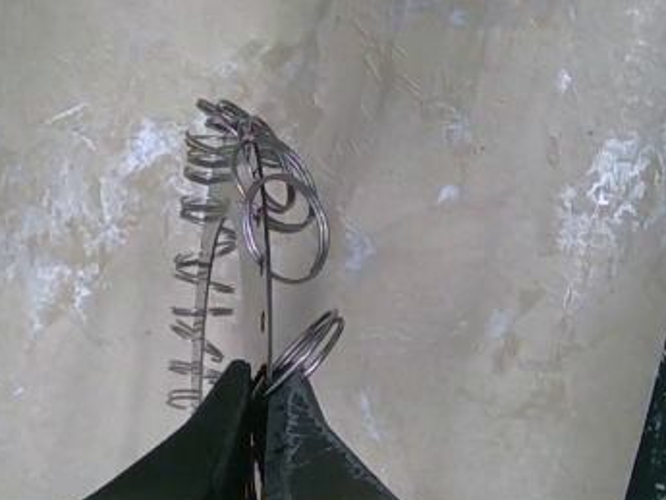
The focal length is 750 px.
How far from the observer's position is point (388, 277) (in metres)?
0.327

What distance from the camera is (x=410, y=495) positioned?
327 millimetres

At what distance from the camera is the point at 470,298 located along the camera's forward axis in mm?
328

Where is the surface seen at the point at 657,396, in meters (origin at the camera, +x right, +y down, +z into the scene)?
(0.142, 0.064, 0.333)

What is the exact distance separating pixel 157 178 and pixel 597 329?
0.663ft

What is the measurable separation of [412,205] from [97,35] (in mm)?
156

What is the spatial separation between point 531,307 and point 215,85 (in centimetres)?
16.8

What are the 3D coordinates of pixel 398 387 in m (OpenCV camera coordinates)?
(0.028, 0.059, 0.327)

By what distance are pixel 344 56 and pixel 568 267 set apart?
0.437 ft

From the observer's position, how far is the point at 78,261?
32.4 centimetres

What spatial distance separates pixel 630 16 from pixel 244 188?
18.4 centimetres

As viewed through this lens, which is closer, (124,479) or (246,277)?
(124,479)

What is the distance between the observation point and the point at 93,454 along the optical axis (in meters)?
0.324

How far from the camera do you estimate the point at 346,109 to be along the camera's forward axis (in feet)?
1.070

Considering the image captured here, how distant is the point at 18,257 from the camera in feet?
1.061

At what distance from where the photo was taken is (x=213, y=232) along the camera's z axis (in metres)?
0.325

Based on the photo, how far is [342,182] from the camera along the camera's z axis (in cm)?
32.6

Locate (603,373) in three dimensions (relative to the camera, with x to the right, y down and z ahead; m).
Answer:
(0.117, 0.054, 0.330)

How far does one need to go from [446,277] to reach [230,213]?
0.320 feet

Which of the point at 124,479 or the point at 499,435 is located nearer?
the point at 124,479
